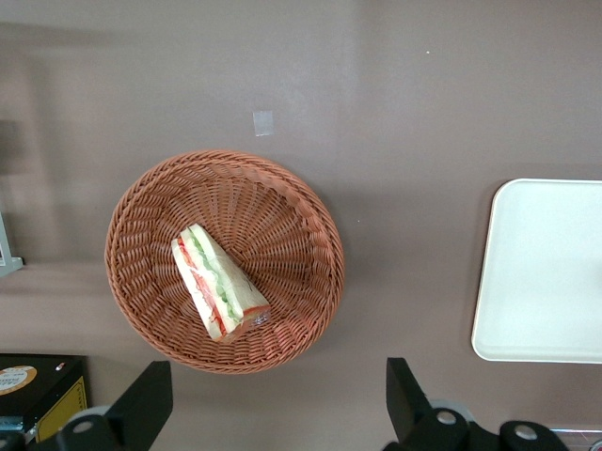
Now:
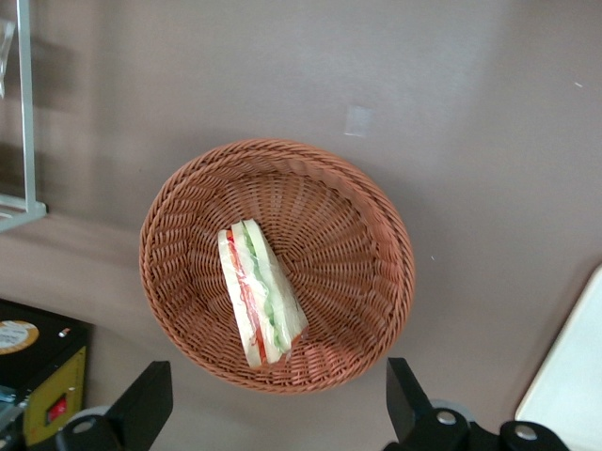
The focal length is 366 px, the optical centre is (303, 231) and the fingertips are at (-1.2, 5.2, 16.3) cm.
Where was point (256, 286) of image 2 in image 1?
[207, 274]
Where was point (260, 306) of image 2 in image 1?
[213, 289]
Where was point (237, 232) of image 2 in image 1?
[185, 237]
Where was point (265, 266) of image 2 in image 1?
[212, 257]
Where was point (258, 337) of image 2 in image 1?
[216, 315]
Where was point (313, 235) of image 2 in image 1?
[251, 225]
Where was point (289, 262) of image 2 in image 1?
[238, 254]
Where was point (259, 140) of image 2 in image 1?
[182, 155]
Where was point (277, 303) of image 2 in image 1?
[227, 283]
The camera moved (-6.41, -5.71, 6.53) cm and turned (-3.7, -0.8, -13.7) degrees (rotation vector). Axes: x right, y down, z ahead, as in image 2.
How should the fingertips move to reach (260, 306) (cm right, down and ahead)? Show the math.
Same point in image 1: (213, 289)
Lens distortion: small
Corrected for the turn = (213, 289) rotated by (3.7, 0.8, 13.7) degrees = (211, 243)
Parallax in y = 243 - 306 = -63 px
Pixels from centre = 243 - 231 = 12 px
Depth = (focal length · move down - pixels from centre · move ahead) / parallax = (366 · (-5.71) - 12 · 6.53) / (-63) = (-2089.86 - 78.36) / (-63) = -2168.22 / (-63) = 34.4 cm
Right of the camera = (x - centre x) · depth / focal length = (260 - 303) · 34.4 / 366 = -4.0 cm
Down from the camera = (y - centre y) · depth / focal length = (306 - 231) · 34.4 / 366 = 7.0 cm
Offset = (right, down, depth) - fingertips = (-4.0, 7.0, 34.4) - (-1.2, 5.2, 16.3) = (-2.8, 1.8, 18.1) cm
Between the fingers? no
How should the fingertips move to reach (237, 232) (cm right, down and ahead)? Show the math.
Same point in image 1: (185, 237)
Lens distortion: small
Corrected for the turn = (185, 237) rotated by (3.7, 0.8, 13.7) degrees = (195, 186)
Parallax in y = 186 - 232 = -46 px
Pixels from centre = 186 - 231 = -45 px
Depth = (focal length · move down - pixels from centre · move ahead) / parallax = (366 · (-5.71) - (-45) · 6.53) / (-46) = (-2089.86 - (-293.85)) / (-46) = -1796.01 / (-46) = 39.0 cm
Right of the camera = (x - centre x) · depth / focal length = (237 - 303) · 39.0 / 366 = -7.0 cm
Down from the camera = (y - centre y) · depth / focal length = (232 - 231) · 39.0 / 366 = 0.1 cm
Offset = (right, down, depth) - fingertips = (-7.0, 0.1, 39.0) - (-1.2, 5.2, 16.3) = (-5.8, -5.1, 22.7) cm
Between the fingers? no
